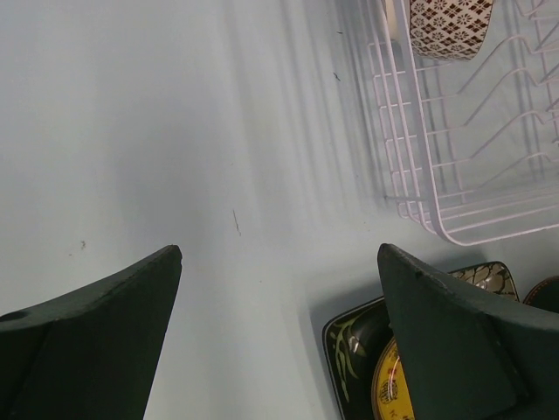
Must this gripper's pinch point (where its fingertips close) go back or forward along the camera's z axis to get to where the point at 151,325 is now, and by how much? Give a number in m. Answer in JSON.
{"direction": "back", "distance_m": 0.033}

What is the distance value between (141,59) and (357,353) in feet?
1.12

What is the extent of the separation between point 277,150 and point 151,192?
124mm

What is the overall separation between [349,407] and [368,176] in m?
0.22

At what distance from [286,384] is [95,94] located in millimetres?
327

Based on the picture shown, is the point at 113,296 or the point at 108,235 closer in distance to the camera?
the point at 113,296

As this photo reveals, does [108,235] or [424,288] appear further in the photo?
[108,235]

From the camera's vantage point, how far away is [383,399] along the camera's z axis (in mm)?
321

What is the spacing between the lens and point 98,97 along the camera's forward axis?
30.9 cm

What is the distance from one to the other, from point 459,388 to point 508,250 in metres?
0.34

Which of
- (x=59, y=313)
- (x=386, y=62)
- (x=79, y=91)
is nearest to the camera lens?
(x=59, y=313)

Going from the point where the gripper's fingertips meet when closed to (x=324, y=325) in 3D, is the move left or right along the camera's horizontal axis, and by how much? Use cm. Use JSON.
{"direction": "right", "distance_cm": 3.9}

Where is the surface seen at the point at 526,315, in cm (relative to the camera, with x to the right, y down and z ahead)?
(5.2, 2.2, 7.1)

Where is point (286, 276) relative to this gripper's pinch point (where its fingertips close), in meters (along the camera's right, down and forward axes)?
(0.005, 0.044, 0.181)

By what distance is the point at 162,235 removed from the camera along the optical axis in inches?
12.47

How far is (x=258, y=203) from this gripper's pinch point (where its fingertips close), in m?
0.18

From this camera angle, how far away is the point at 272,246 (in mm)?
328

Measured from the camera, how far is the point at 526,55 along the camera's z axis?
35.4cm

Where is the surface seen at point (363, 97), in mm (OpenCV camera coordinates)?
(80, -114, 336)

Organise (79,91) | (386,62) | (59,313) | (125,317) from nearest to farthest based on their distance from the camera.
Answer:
(59,313) < (125,317) < (79,91) < (386,62)

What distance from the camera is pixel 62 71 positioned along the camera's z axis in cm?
30.5

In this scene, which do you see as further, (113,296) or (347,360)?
(347,360)

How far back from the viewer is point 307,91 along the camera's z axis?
0.33m

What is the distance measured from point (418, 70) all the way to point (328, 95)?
9.2 cm

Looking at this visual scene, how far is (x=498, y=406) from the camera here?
71mm

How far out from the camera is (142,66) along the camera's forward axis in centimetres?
31.3

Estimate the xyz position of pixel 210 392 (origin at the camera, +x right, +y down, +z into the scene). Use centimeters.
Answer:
(-6.9, 17.0, 32.2)
